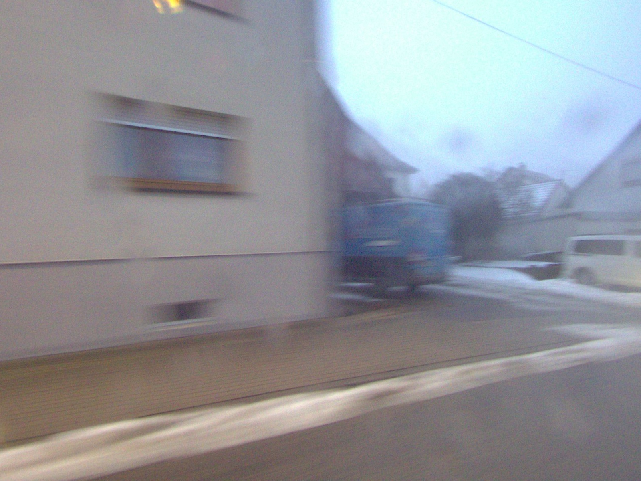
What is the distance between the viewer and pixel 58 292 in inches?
190

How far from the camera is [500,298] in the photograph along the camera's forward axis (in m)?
10.1

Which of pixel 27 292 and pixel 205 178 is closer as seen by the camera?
pixel 27 292

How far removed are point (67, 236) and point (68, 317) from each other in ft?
3.15

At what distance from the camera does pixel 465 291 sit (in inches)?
450

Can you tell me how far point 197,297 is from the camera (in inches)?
229

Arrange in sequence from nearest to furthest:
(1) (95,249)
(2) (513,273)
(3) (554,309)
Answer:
(1) (95,249) → (3) (554,309) → (2) (513,273)

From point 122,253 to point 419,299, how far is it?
23.2 feet

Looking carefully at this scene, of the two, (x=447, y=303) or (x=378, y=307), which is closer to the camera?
(x=378, y=307)

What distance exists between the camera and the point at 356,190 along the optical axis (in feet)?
58.0

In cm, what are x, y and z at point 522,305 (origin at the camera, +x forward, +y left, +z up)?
(905, -462, -143)

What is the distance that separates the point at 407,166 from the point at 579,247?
17708 mm

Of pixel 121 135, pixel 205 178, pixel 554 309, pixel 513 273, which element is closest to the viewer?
pixel 121 135

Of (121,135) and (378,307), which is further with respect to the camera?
(378,307)

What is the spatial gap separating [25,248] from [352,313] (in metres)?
6.00

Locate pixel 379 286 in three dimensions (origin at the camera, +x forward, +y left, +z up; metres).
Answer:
(9.84, -1.49, -1.10)

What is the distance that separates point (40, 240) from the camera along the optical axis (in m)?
4.72

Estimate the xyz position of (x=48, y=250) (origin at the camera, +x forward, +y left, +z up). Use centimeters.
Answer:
(476, 329, -11)

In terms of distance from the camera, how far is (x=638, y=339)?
6242 millimetres

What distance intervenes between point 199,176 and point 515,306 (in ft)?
23.8

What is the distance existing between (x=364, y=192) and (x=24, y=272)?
14.9m

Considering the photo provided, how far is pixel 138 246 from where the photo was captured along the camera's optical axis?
534 cm

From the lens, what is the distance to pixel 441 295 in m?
10.3
